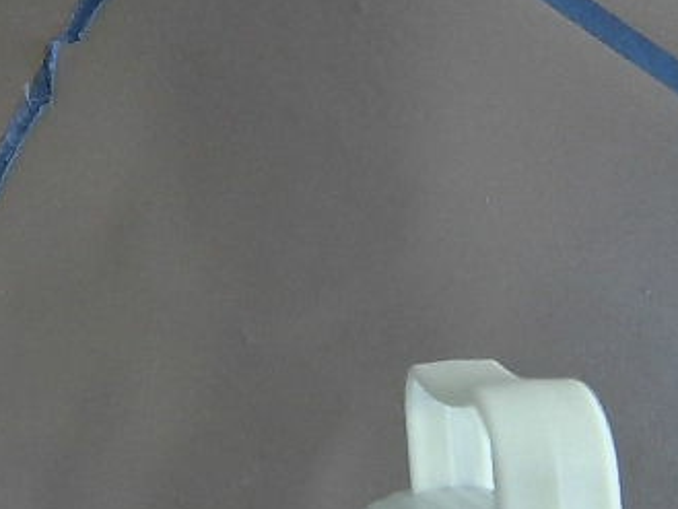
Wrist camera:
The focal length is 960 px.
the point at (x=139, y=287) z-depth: 343 millimetres
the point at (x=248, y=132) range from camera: 341 millimetres
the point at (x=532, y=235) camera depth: 369 millimetres
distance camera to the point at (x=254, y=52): 336 millimetres
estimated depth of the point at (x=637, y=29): 362 millimetres
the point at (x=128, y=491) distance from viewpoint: 356 millimetres
